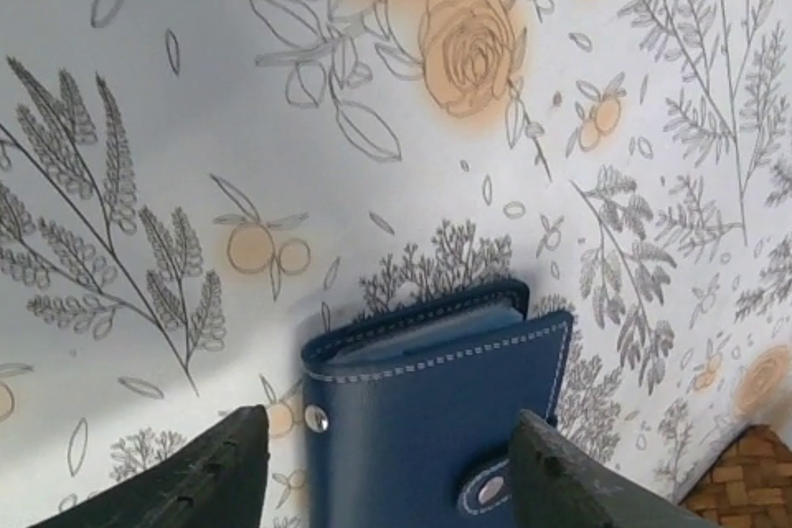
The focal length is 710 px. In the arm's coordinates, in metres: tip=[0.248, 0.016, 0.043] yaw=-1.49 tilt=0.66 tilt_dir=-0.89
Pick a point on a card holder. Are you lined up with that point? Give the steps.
Card holder: at (428, 375)
Spot straight below the gripper: (335, 374)
Error right in the picture ~ 0.024 m
Error up in the picture ~ -0.005 m
Picture right, in the arm's axes = (cos(yaw), sin(yaw)) = (cos(-1.49), sin(-1.49)) = (0.081, -0.997)
Picture up, in the arm's axes = (-sin(yaw), cos(yaw)) = (0.997, 0.081)
Move = error right * picture right + error up * picture up = 0.024 * (0.081, -0.997) + (-0.005) * (0.997, 0.081) = (-0.003, -0.024) m
Target = tip + move = (0.248, 0.016) + (-0.003, -0.024) = (0.245, -0.008) m
Length of the move = sqrt((-0.003)**2 + (-0.024)**2) = 0.024 m
Lined up (within 0.02 m)? 0.024 >= 0.02, so no
